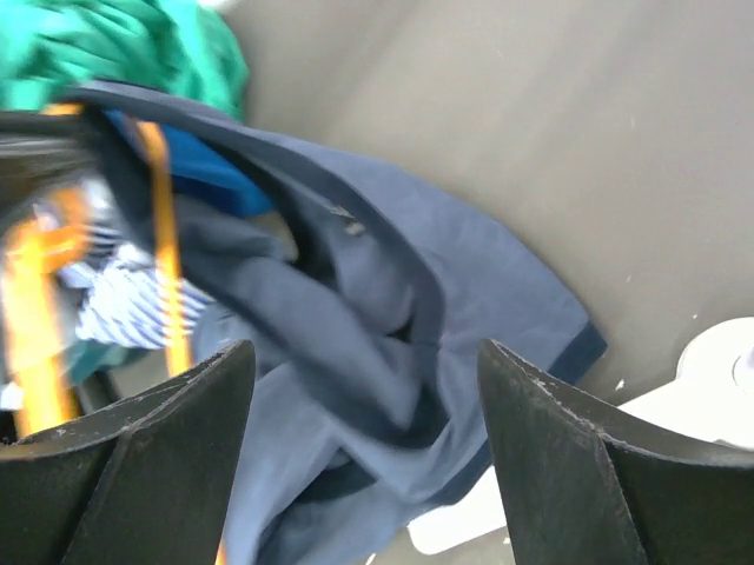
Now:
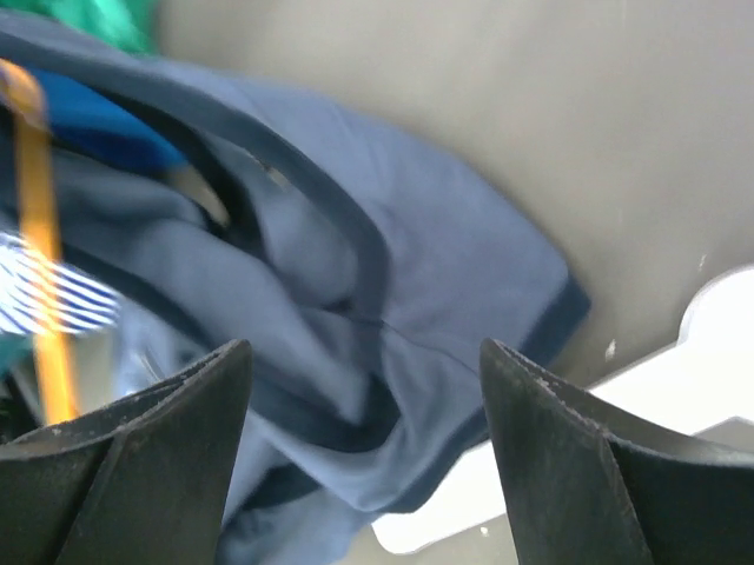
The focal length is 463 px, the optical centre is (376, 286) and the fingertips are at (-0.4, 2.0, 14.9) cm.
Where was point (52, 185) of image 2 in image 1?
[174, 222]
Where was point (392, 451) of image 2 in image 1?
[440, 448]
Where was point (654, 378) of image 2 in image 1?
[655, 405]
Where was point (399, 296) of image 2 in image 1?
[448, 328]
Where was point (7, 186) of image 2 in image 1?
[144, 220]
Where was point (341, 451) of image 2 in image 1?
[397, 445]
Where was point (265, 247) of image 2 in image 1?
[338, 283]
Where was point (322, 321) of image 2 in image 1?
[384, 345]
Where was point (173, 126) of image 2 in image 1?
[271, 182]
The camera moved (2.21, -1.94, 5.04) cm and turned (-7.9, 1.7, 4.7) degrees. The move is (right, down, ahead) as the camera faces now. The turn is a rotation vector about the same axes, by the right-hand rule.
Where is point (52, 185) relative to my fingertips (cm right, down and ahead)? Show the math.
In image 1: (174, 222)
Lens distortion: small
Corrected for the turn = (174, 222) rotated by (7.9, -1.7, -4.7) degrees = (144, 172)
Disparity in x = 144 − 52 = 92 px
Pixels from centre = 144 − 376 = -232 px
Depth = (focal length × move right − pixels from centre × move ahead) / disparity = (463 × 2.21 − (-232) × 5.04) / 92 = (1023.23 − (-1169.28)) / 92 = 2192.51 / 92 = 23.8 cm
Right of the camera ≈ -16.9 cm
Down from the camera ≈ -5.3 cm
From the fingertips = (right, down, depth) − fingertips = (-16.9, -5.3, 23.8) − (-0.4, 2.0, 14.9) = (-16.5, -7.3, 8.9) cm
Between the fingers? no
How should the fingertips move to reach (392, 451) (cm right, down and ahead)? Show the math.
In image 1: (440, 448)
Lens distortion: small
Corrected for the turn = (440, 448) rotated by (7.9, -1.7, -4.7) degrees = (434, 374)
Disparity in y = 374 − 451 = -77 px
Pixels from centre = 374 − 286 = 88 px
Depth = (focal length × move down − pixels from centre × move ahead) / disparity = (463 × (-1.94) − 88 × 5.04) / (-77) = (-898.22 − 443.52) / (-77) = -1341.74 / (-77) = 17.4 cm
Right of the camera = (x − centre x) × depth / focal length = (392 − 376) × 17.4 / 463 = 0.6 cm
Down from the camera = (y − centre y) × depth / focal length = (451 − 286) × 17.4 / 463 = 6.2 cm
From the fingertips = (right, down, depth) − fingertips = (0.6, 6.2, 17.4) − (-0.4, 2.0, 14.9) = (1.0, 4.2, 2.5) cm
Between the fingers? no
